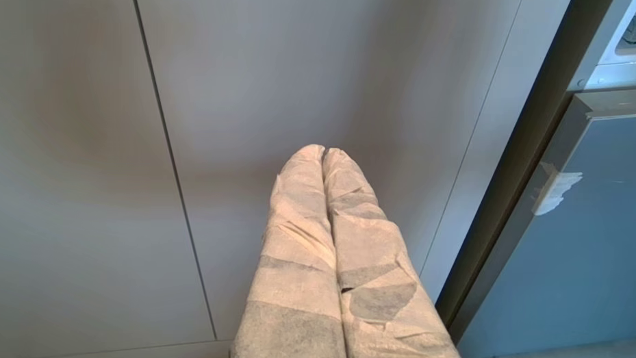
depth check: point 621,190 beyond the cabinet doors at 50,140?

yes

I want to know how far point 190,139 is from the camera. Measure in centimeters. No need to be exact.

around 62 cm

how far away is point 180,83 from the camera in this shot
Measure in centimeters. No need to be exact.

around 55 cm

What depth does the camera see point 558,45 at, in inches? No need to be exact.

around 26 in

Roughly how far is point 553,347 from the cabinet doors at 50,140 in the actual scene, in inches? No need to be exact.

around 50 in

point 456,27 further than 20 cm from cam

yes

